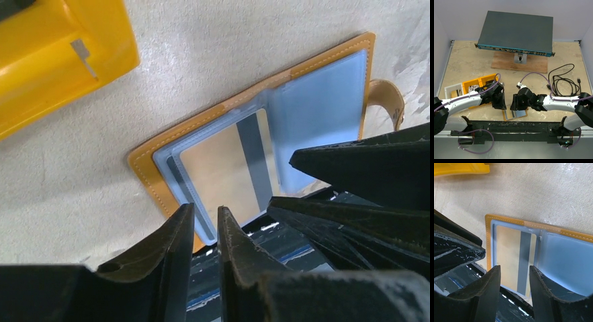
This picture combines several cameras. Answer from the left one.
What distance separates the credit card located at (220, 168) from the camera? I need it in centimeters.

The camera is 17.4 centimeters from the credit card located at (220, 168).

How much distance lies between the point at (305, 52) and the credit card located at (220, 168), point to point? I need it in centimeters.

I get 8.2 centimeters.

Let me know the depth of the point at (234, 141). I need it in centimeters.

Approximately 16.6 centimeters.

how far is the point at (283, 17) from the point at (308, 255) in real life
I need it in centimeters.

approx 24.0 centimeters

